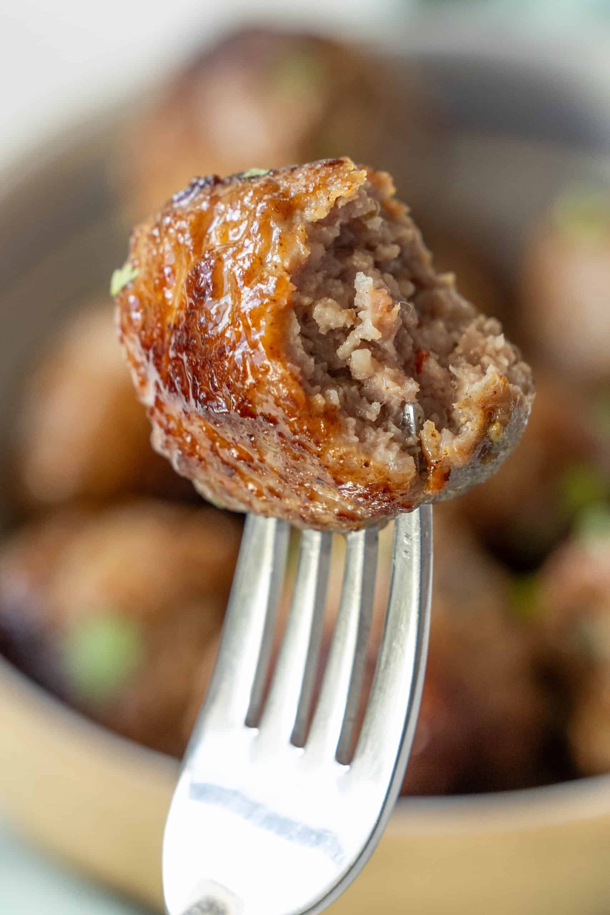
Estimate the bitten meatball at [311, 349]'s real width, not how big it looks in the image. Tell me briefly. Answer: Around 3.5 cm, I'd say.
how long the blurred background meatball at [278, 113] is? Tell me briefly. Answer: Estimated 4.5 cm.
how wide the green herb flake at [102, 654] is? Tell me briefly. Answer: Maybe 1.0 cm.
